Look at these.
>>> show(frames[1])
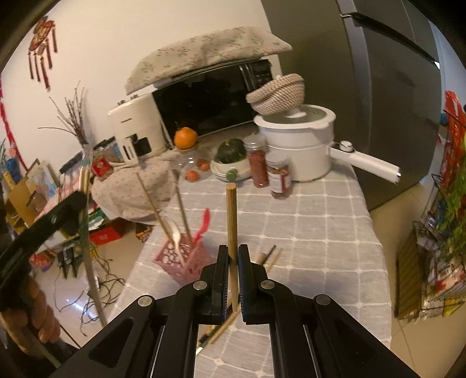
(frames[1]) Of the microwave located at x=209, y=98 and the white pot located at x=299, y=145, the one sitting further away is the microwave.
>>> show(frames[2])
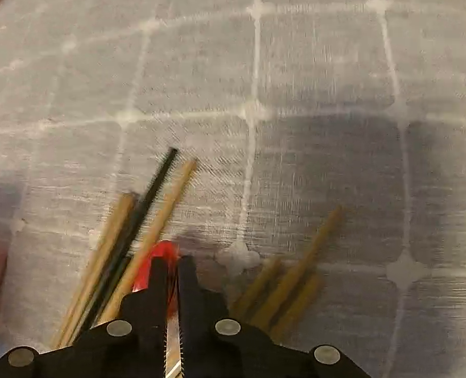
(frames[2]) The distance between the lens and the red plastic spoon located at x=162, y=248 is 13.3 centimetres.
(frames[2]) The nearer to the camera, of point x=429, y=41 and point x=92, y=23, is point x=429, y=41.
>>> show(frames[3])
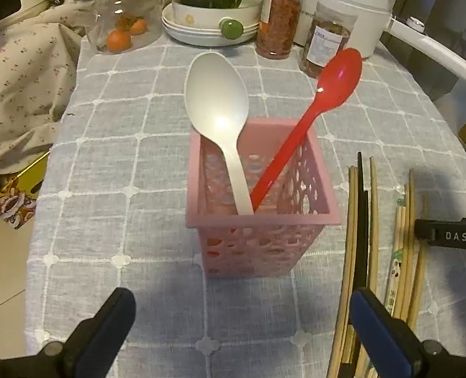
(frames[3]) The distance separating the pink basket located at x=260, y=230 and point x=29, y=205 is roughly 63.5 centimetres.
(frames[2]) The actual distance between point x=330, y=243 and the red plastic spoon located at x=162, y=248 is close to 7.1 centimetres.
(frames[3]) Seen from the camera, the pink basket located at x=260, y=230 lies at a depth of 13.7 centimetres.
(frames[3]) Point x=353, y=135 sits 31.0 centimetres from the camera.
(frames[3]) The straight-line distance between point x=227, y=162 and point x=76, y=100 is 28.7 centimetres.
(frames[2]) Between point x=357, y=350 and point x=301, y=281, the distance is 3.8 centimetres.
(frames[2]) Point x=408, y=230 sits 11.6 centimetres from the camera.
